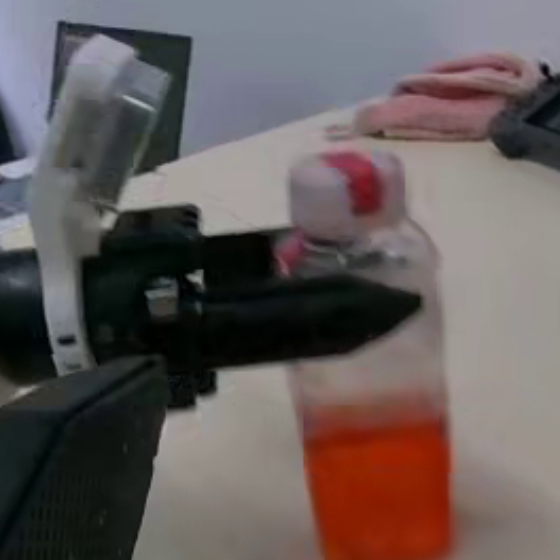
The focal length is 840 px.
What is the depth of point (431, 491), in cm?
30.7
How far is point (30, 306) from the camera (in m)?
0.252
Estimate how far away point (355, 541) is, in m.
0.314
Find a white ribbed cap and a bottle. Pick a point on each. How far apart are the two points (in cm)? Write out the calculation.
White ribbed cap: pixel (344, 191), depth ≈ 25.6 cm
Bottle: pixel (374, 404), depth ≈ 28.0 cm
Difference in the image plane ≈ 6.8 cm
Depth difference = 28.0 − 25.6 = 2.4 cm
Total distance = √(difference in the image plane² + depth difference²) = √(6.8² + 2.4²) = 7.2 cm
